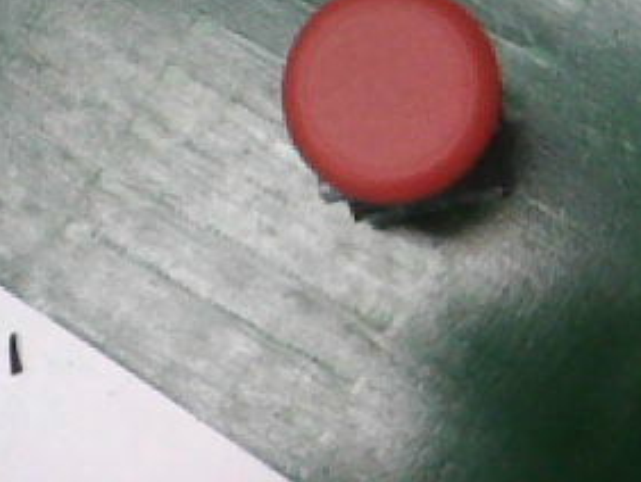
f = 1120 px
Tell me the distance from the camera to pixel x=294, y=251. Report lengths in mm. -> That's 268 mm.
Does pixel x=107, y=164 appear closer to the camera than pixel x=28, y=446 in this picture? (Y/N) -> Y
Which is nearest the camera out of pixel x=601, y=10 and pixel x=114, y=462? -> That would be pixel x=601, y=10.
distance camera pixel x=428, y=317
Report lengths in mm. -> 262 mm or so.
What depth would a depth sensor at the camera report for pixel x=267, y=148? Report lengths in mm. -> The camera is 271 mm from pixel x=267, y=148.
